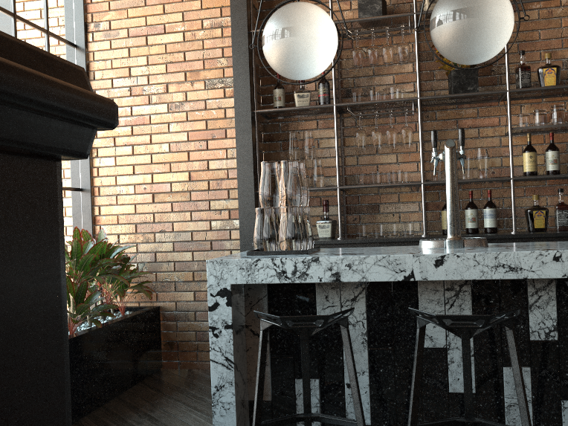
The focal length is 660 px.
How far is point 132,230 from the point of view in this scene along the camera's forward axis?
4.80m

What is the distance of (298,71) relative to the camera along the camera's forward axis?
9.46 feet

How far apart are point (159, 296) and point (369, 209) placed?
1.67 meters

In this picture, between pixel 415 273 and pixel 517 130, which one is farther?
pixel 517 130

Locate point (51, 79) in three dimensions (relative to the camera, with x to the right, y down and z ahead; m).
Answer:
(-0.12, -0.07, 0.34)

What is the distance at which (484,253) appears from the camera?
8.13ft

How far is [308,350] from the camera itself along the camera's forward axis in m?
2.56

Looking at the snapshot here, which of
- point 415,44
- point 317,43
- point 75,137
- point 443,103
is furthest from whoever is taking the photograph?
point 443,103

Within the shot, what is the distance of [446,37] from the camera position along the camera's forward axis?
9.00 feet

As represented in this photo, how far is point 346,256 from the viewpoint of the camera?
2575 millimetres

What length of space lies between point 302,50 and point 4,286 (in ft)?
8.49

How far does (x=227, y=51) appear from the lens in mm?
4677

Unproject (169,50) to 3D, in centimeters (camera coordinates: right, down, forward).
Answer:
(-83, -118, 476)

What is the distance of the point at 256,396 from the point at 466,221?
2.64 metres

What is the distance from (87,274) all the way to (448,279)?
238 centimetres

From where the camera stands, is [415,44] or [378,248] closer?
[378,248]

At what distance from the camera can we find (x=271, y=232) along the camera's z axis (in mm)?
2902

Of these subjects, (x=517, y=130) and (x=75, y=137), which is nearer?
(x=75, y=137)

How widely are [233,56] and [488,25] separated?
2.34 m

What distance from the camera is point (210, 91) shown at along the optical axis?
4697mm

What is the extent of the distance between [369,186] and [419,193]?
49cm

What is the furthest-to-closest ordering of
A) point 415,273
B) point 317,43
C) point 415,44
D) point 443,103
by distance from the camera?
point 443,103, point 415,44, point 317,43, point 415,273

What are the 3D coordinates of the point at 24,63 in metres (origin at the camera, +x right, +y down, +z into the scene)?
(-0.13, -0.08, 0.34)
